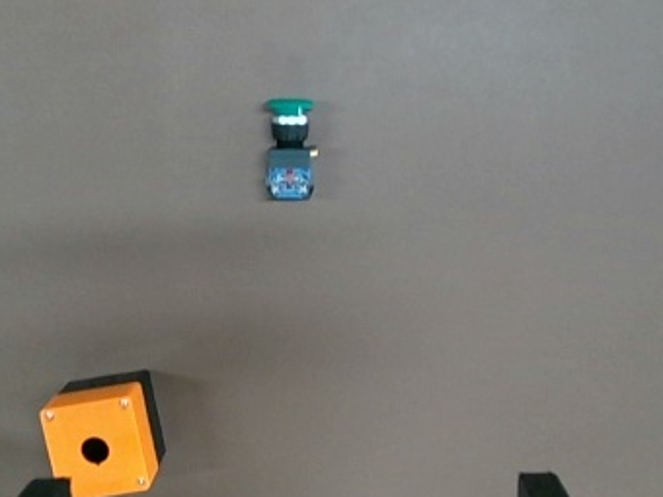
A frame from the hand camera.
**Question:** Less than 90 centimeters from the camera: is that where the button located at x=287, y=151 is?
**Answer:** yes

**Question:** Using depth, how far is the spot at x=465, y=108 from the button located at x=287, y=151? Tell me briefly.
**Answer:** Estimated: 14.8 centimeters.

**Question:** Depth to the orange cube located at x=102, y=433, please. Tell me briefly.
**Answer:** The orange cube located at x=102, y=433 sits about 59.5 centimeters away.

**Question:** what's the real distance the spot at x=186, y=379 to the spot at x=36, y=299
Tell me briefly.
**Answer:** approx 14.2 centimeters

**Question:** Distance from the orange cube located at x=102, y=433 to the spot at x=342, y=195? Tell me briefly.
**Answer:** About 26.5 centimeters, straight-line.

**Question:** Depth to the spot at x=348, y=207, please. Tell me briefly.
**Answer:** Roughly 61.9 centimeters.

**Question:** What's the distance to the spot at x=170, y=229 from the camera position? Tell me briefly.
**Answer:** It's roughly 62.4 centimeters from the lens.

